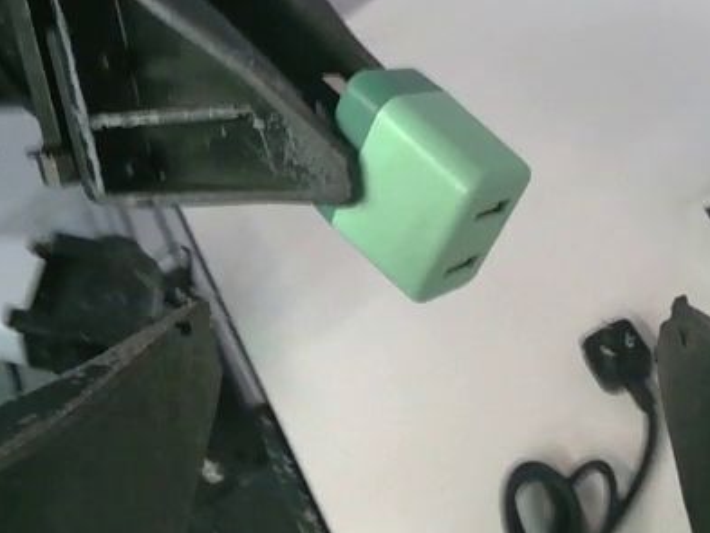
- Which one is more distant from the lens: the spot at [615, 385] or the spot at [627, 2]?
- The spot at [627, 2]
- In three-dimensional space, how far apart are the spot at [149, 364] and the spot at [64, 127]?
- 5.2 inches
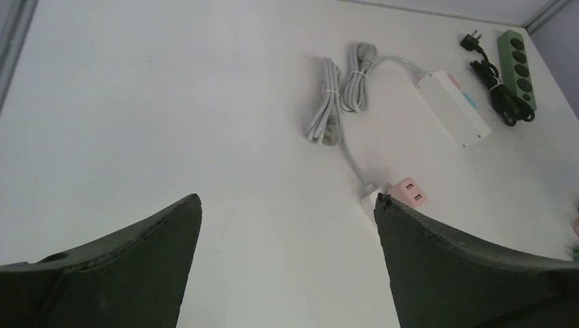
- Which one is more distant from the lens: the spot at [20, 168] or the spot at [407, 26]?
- The spot at [407, 26]
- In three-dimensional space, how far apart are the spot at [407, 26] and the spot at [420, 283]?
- 28.0 inches
